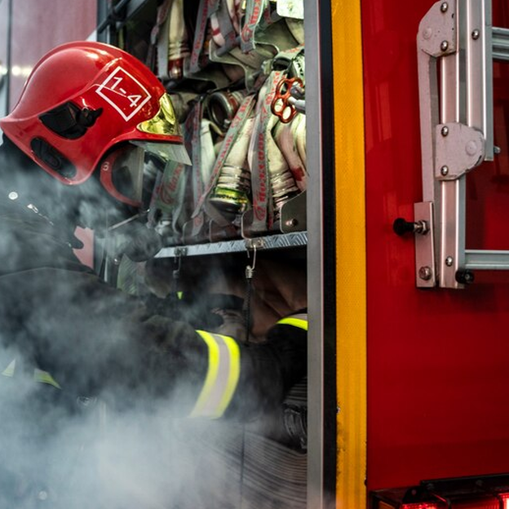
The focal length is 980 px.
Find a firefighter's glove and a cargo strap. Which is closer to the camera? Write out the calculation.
Firefighter's glove: pixel (289, 351), depth ~ 155.4 cm
Cargo strap: pixel (266, 157), depth ~ 195.7 cm
Depths: 155.4 < 195.7
Answer: firefighter's glove
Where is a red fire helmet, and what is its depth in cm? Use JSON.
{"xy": [90, 110], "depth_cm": 180.3}
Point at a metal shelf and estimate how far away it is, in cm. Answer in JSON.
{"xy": [237, 245], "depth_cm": 190.0}
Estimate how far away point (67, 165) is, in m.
1.82
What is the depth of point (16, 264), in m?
1.54
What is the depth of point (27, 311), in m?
1.53
